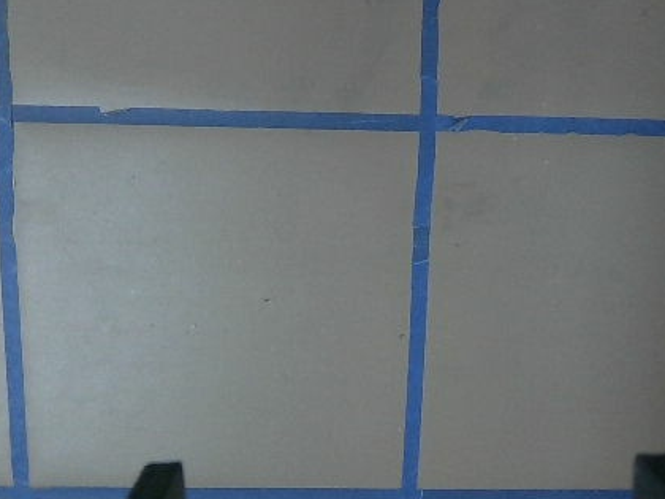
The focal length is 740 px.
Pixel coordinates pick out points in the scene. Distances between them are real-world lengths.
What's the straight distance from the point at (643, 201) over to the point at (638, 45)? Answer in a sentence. I'd say 94 mm.
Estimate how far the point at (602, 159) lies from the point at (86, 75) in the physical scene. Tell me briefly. Roughly 308 mm.
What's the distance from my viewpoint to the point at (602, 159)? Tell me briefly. 438 mm, roughly.
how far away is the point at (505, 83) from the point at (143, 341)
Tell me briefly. About 268 mm apart.
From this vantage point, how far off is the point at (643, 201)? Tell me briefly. Maybe 444 mm.
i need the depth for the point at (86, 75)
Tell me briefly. Depth: 422 mm.
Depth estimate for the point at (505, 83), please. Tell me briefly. Roughly 427 mm.
